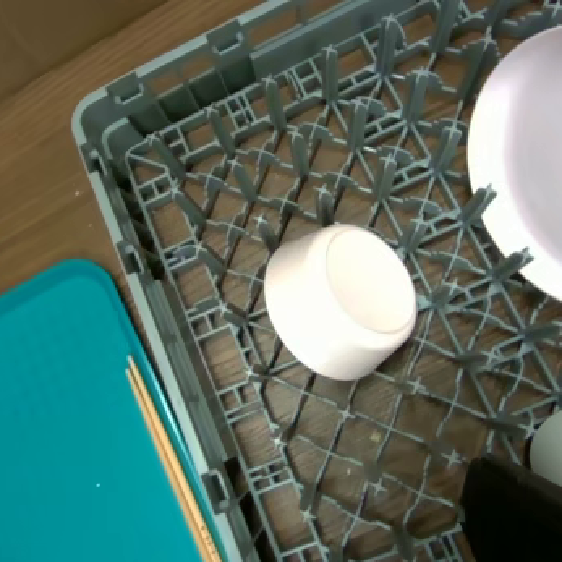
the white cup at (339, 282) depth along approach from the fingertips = 25.8 centimeters.
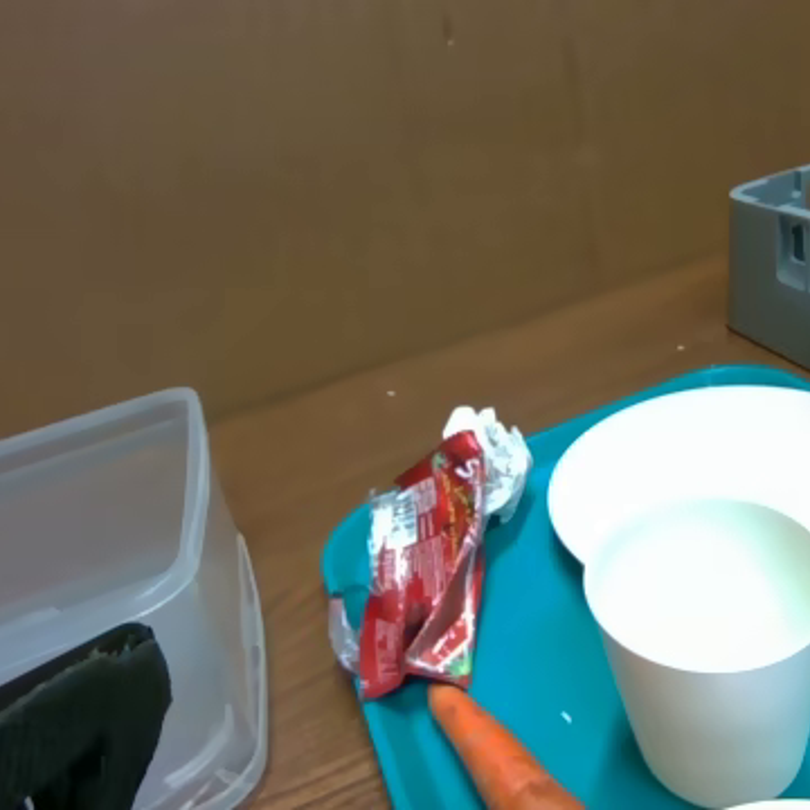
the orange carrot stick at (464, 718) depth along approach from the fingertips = 13.0 centimeters.
